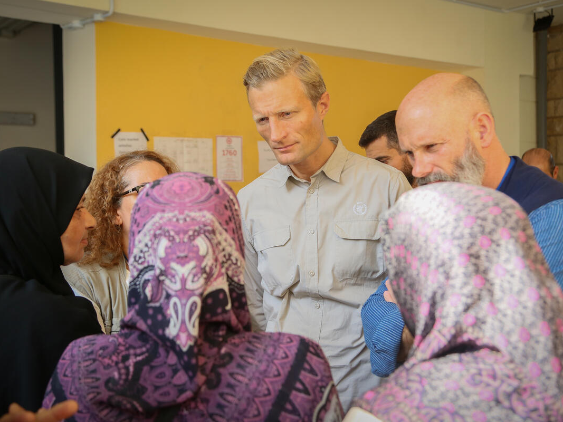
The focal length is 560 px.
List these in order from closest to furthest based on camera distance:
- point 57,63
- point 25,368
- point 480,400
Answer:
point 480,400 < point 25,368 < point 57,63

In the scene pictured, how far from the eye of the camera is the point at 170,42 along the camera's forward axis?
4.27 metres

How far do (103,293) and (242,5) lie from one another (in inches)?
116

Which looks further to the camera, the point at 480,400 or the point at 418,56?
the point at 418,56

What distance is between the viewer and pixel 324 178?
2.05 m

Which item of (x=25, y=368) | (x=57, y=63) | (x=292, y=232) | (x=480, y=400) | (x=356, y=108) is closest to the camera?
(x=480, y=400)

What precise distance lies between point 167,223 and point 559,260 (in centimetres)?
83

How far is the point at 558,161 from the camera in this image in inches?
239

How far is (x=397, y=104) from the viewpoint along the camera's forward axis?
221 inches

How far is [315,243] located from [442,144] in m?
0.62

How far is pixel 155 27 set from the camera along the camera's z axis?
4197 mm

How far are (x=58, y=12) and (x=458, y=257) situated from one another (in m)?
3.55

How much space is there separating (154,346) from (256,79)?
3.95 ft

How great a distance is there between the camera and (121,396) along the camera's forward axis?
1.01m

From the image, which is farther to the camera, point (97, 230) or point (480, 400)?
point (97, 230)

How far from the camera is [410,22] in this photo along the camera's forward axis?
208 inches

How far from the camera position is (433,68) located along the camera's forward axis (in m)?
5.82

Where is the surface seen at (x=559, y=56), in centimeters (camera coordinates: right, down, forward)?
(306, -170, 612)

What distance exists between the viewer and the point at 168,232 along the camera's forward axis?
1.03 m

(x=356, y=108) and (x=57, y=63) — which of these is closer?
(x=57, y=63)

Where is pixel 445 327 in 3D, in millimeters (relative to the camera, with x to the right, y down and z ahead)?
(290, 207, 991)

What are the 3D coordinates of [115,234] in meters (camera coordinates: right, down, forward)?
(-0.69, 0.10, 2.35)

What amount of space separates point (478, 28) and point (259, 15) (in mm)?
2574
